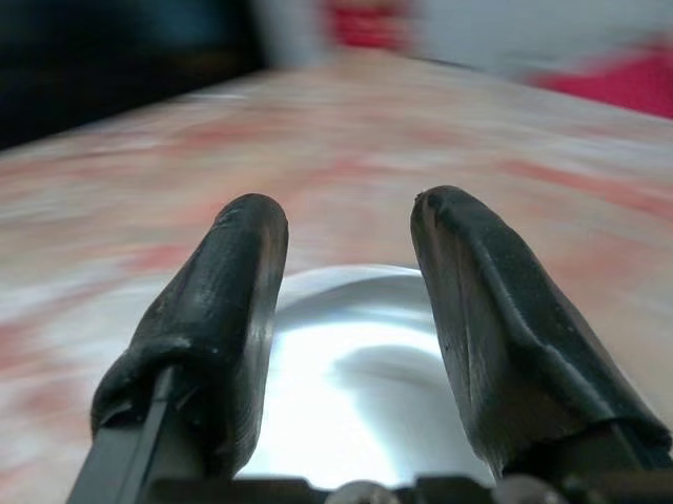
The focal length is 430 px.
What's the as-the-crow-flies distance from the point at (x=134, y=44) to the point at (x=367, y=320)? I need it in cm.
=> 95.1
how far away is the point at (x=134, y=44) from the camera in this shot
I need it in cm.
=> 90.3
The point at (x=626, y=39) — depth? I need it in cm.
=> 87.4
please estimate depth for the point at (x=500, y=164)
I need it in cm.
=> 36.0
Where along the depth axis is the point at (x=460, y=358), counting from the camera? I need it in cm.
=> 7.4
